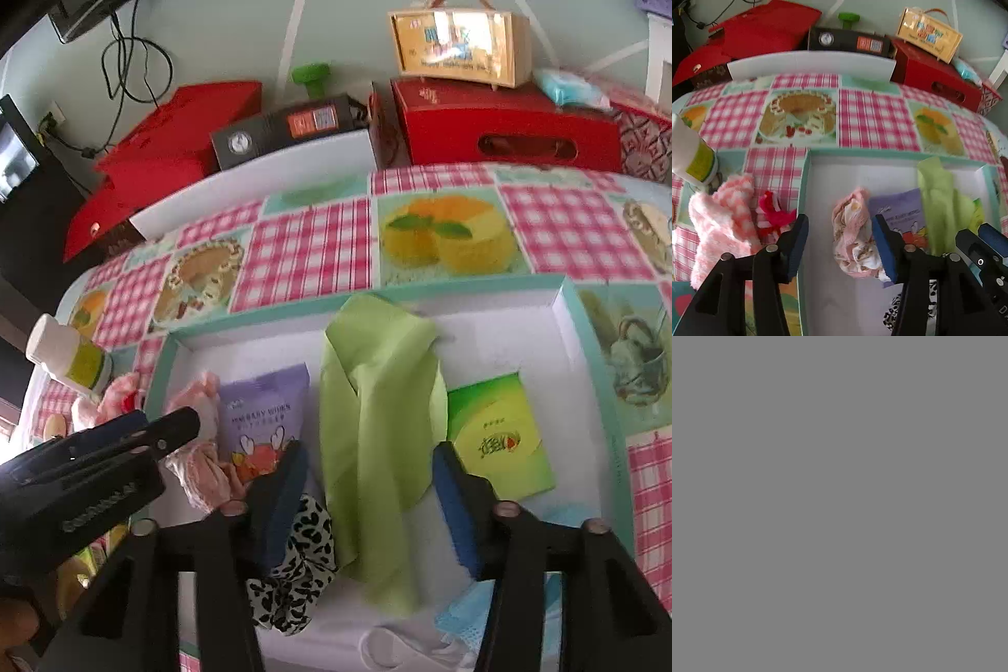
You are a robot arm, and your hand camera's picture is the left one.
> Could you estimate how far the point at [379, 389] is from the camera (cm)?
The camera is 15.6 cm from the point at [379, 389].
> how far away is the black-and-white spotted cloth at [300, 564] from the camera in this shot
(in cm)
Maybe 10.6 cm.
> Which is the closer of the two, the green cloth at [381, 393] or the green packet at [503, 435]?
The green packet is the nearer one.
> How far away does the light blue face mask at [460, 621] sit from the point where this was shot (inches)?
About 3.6 in from the camera.
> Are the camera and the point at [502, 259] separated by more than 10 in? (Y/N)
N
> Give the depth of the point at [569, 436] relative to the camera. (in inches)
5.3 in or so.
